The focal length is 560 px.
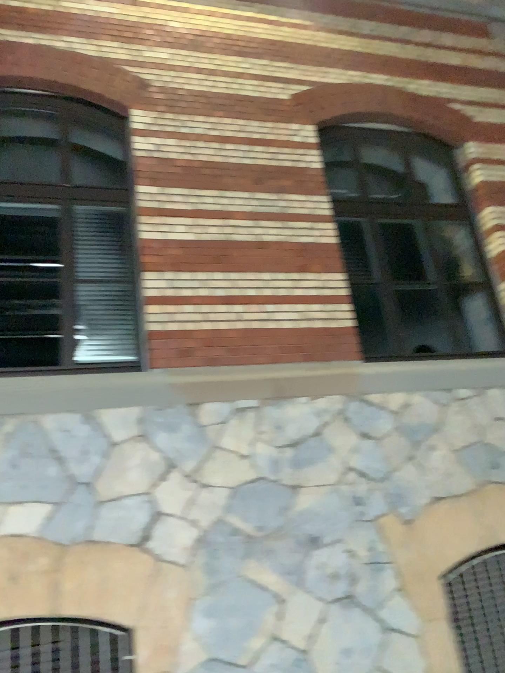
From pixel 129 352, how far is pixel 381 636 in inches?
105

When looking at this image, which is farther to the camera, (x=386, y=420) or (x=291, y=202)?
(x=291, y=202)

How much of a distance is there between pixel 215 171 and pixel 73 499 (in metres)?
2.88

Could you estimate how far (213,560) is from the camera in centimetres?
353

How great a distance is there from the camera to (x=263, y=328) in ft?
14.3

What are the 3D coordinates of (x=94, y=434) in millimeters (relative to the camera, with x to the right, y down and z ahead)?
(-1017, 678, 3650)

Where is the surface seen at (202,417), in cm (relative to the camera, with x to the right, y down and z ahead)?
(-33, 61, 385)

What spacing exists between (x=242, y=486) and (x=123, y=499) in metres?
0.77

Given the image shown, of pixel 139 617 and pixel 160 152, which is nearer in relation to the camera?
pixel 139 617

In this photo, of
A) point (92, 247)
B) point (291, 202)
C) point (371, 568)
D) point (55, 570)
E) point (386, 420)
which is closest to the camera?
point (55, 570)

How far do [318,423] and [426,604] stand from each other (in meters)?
1.38

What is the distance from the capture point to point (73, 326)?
433 cm

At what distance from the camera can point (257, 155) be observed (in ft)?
16.4

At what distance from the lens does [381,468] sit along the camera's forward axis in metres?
4.06

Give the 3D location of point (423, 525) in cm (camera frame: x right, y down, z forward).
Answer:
(121, 138, 396)

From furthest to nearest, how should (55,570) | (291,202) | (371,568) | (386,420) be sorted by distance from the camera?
(291,202), (386,420), (371,568), (55,570)

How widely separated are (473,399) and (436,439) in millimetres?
505

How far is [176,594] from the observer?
3.40 metres

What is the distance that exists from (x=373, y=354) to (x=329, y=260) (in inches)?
35.1

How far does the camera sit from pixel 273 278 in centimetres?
457

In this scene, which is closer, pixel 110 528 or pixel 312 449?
pixel 110 528

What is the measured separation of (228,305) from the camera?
14.4 feet

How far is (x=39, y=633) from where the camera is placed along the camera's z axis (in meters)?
3.25
